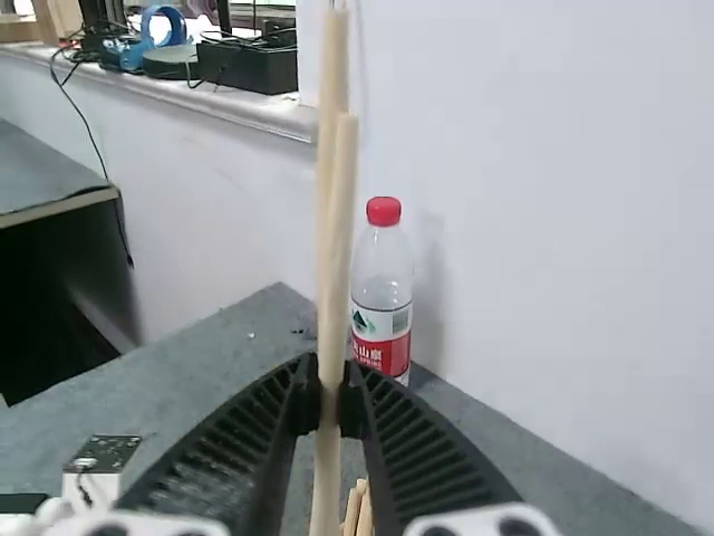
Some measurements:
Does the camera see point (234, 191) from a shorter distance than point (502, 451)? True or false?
False.
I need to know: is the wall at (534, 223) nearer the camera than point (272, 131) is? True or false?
True.
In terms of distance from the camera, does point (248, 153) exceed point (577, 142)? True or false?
True.
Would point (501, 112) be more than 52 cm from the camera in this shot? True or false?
False.
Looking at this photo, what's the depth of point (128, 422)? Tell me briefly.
Roughly 51.6 cm from the viewpoint.
